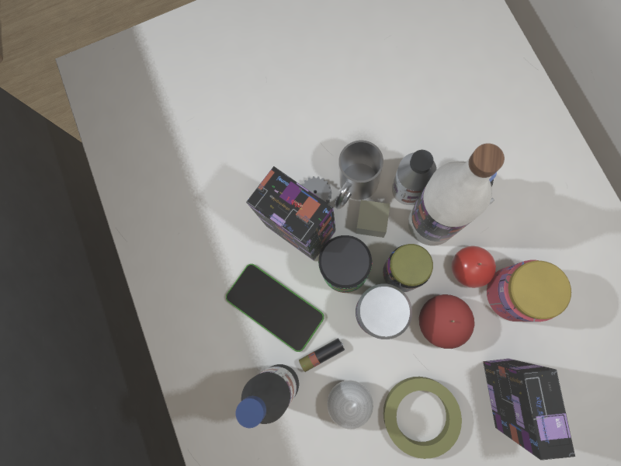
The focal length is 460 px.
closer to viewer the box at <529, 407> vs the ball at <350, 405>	box
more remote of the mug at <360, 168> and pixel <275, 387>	mug at <360, 168>
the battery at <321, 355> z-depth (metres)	0.698
